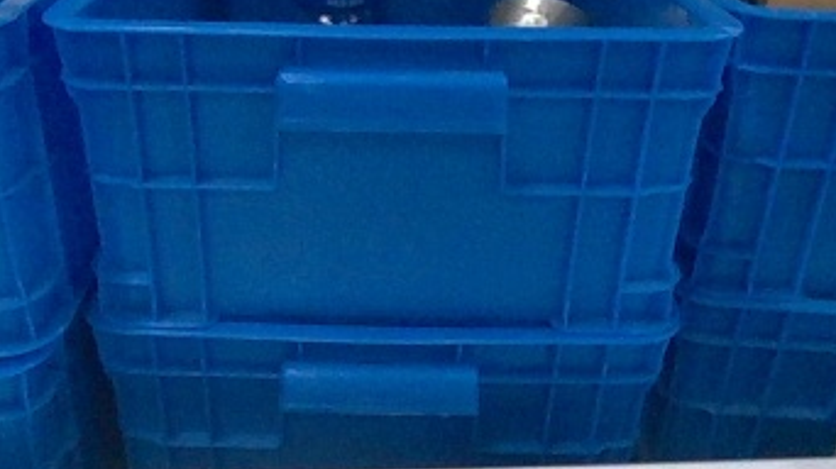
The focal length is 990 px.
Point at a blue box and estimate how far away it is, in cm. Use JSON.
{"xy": [421, 167], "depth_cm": 47.0}
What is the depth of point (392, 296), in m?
0.513
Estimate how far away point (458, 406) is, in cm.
52.6
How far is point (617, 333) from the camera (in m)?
0.520
